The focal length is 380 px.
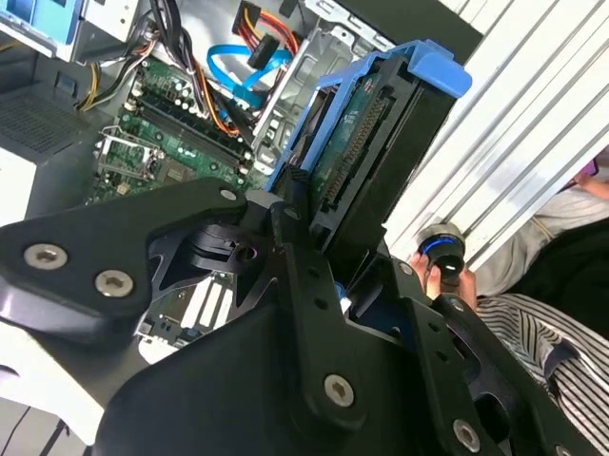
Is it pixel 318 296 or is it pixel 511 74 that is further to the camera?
pixel 511 74

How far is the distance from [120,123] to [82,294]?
0.459 meters

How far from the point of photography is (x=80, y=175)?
0.454 m

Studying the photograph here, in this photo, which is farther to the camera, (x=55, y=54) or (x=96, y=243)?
(x=55, y=54)

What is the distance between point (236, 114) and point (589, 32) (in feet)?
1.278

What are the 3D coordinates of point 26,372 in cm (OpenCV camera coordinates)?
(-4.8, 2.6, 6.5)

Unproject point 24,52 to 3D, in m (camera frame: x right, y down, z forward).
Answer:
(-0.304, -0.190, 0.408)

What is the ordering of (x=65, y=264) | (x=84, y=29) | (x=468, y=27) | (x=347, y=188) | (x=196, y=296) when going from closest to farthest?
(x=65, y=264)
(x=347, y=188)
(x=468, y=27)
(x=84, y=29)
(x=196, y=296)

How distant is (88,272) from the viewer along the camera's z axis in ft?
0.217

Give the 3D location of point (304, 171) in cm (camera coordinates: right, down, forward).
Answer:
(0.1, -2.3, 15.7)

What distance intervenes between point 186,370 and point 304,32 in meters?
0.411

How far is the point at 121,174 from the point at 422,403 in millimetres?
505

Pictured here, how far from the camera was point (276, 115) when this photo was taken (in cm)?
45.2

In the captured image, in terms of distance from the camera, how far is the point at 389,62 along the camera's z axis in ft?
0.391

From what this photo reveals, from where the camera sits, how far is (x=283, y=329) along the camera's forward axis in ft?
0.254

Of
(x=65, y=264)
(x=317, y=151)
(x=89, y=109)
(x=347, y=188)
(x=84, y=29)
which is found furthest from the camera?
(x=89, y=109)

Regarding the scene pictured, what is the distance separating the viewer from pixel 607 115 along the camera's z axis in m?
0.445

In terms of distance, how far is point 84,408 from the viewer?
0.060 metres

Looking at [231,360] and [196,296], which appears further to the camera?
[196,296]

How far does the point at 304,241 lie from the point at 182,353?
0.049 metres

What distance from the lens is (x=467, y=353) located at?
0.106 meters

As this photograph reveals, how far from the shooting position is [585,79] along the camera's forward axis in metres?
0.427

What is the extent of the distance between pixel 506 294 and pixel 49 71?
907mm
